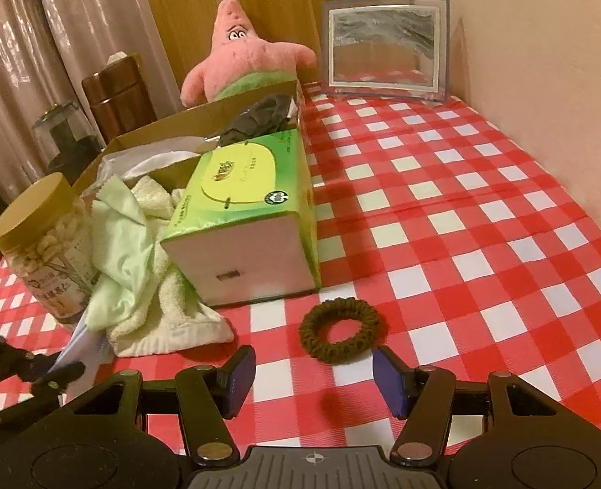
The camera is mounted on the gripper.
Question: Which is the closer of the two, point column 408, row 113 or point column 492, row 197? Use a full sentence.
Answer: Of point column 408, row 113 and point column 492, row 197, the lower depth value goes to point column 492, row 197.

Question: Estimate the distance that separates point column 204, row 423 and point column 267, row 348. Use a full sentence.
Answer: The straight-line distance between point column 204, row 423 and point column 267, row 348 is 17.0 centimeters.

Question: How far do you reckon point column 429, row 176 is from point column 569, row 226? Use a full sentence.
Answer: The Euclidean distance from point column 429, row 176 to point column 569, row 226 measures 15.4 centimeters.

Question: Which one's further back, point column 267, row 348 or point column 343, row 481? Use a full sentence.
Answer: Of point column 267, row 348 and point column 343, row 481, the one with the larger depth is point column 267, row 348.

